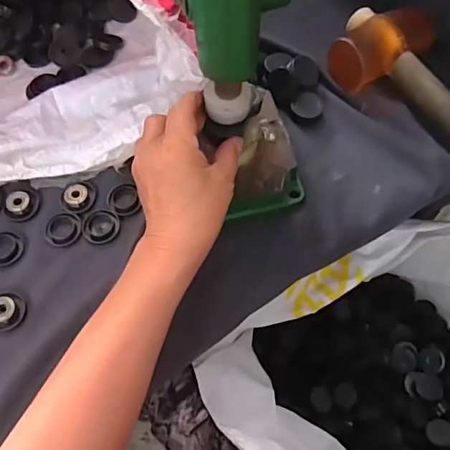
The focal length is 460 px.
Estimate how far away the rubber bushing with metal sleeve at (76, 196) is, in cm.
43.7
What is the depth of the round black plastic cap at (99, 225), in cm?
42.6
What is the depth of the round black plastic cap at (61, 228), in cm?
43.0
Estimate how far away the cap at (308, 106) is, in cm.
48.0
